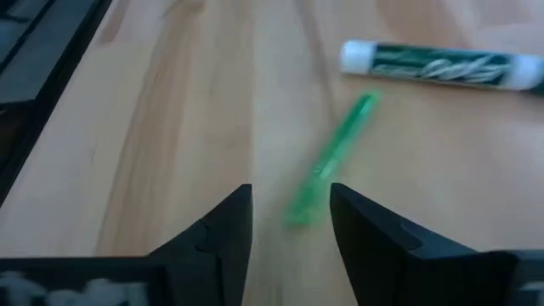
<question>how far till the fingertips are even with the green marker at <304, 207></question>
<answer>0.3 in.</answer>
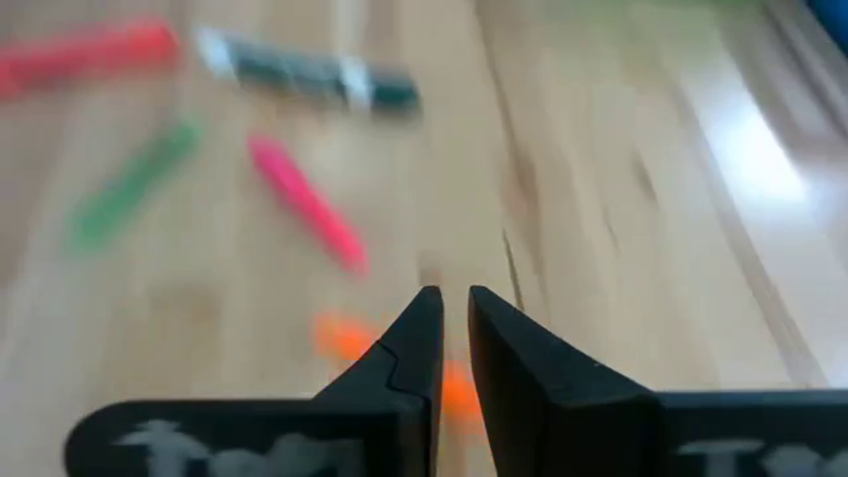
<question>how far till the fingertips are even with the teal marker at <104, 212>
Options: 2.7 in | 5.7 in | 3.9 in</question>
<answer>3.9 in</answer>
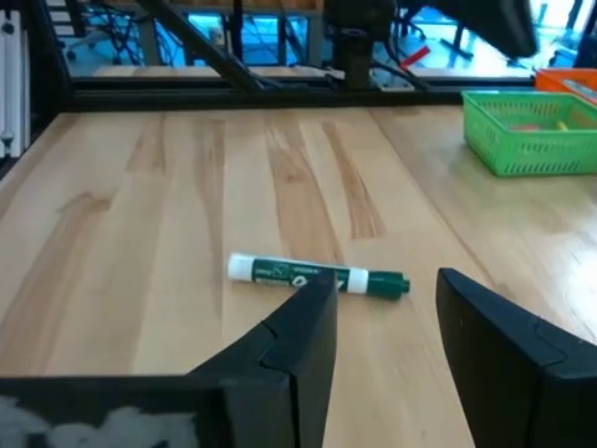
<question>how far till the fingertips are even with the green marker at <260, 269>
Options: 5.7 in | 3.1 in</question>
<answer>5.7 in</answer>
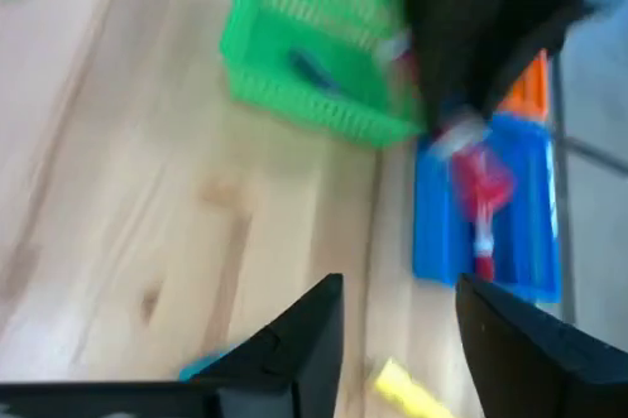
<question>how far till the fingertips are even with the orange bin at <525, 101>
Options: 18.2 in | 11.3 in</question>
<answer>11.3 in</answer>
